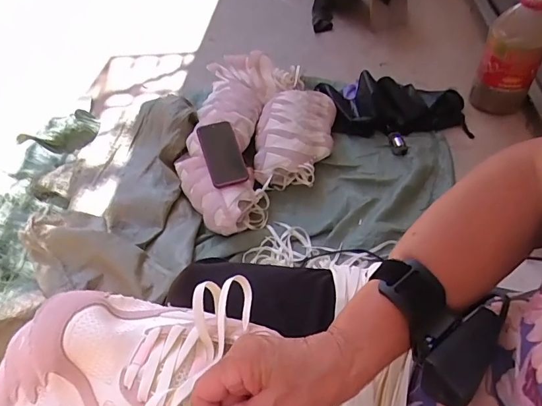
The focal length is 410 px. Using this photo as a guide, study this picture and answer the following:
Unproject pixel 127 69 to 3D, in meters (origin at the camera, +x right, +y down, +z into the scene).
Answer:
(-0.539, -0.503, 1.561)

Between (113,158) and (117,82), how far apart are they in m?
0.645

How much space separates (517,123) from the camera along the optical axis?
1177 millimetres

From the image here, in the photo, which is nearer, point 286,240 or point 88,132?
point 286,240

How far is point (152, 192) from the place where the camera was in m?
0.985

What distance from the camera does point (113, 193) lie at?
100.9 cm

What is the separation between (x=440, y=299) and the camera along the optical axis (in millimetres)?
278

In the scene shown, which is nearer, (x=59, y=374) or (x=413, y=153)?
(x=59, y=374)

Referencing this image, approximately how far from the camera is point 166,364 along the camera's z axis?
0.305 meters

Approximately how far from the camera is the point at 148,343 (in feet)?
1.040

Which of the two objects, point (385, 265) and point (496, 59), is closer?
point (385, 265)

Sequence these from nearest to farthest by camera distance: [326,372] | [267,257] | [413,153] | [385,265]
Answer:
[326,372]
[385,265]
[267,257]
[413,153]

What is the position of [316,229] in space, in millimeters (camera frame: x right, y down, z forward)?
(108, 61, 976)

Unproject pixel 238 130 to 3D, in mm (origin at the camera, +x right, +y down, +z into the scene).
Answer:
(-78, -179, 1009)

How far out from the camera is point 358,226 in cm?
95.5

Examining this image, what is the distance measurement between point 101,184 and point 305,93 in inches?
23.37

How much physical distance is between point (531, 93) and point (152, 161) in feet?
3.465

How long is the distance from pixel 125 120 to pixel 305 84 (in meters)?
0.565

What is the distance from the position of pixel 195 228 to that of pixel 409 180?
0.532 metres

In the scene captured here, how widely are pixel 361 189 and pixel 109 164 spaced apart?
642mm

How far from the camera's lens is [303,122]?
1.095 m

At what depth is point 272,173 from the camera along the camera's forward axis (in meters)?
1.008

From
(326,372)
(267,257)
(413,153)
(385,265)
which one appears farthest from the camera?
(413,153)
